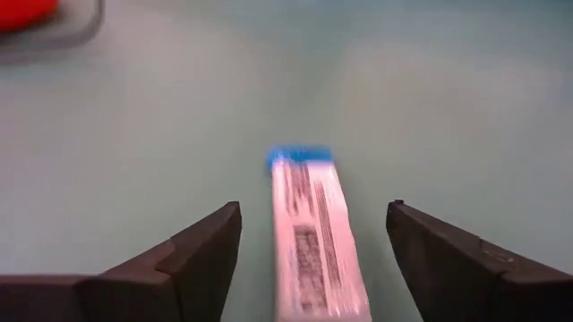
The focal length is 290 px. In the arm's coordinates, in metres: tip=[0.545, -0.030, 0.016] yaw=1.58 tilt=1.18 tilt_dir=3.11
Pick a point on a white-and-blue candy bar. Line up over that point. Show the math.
White-and-blue candy bar: pixel (313, 241)
Spot straight below the gripper: (312, 229)
Gap right in the picture ~ 0.001 m
Gap up in the picture ~ -0.006 m
Picture right, in the arm's axes = (cos(yaw), sin(yaw)) = (cos(1.58), sin(1.58)) = (-0.009, 1.000)
Picture up, in the arm's axes = (-sin(yaw), cos(yaw)) = (-1.000, -0.009)
Move = gap right * picture right + gap up * picture up = 0.001 * (-0.009, 1.000) + (-0.006) * (-1.000, -0.009) = (0.006, 0.001) m
Target = tip + move = (0.545, -0.030) + (0.006, 0.001) = (0.551, -0.029) m
Length of the move = sqrt(0.006**2 + 0.001**2) = 0.006 m
Lined up before the move (within 0.02 m)? 0.006 < 0.02, so yes
